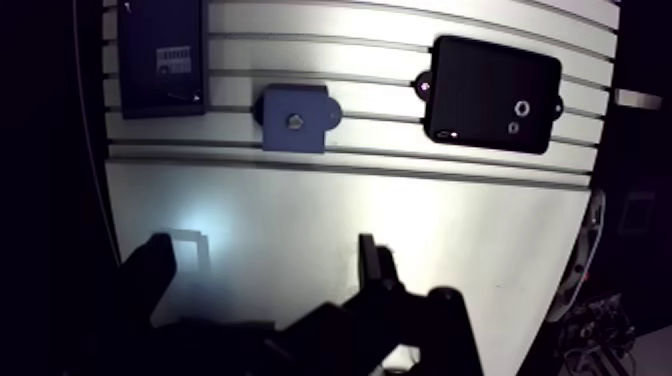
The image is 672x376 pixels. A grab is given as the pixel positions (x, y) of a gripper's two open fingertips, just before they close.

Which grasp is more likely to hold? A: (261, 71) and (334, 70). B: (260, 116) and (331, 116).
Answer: B

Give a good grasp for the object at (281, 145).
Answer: [[260, 116], [332, 120]]

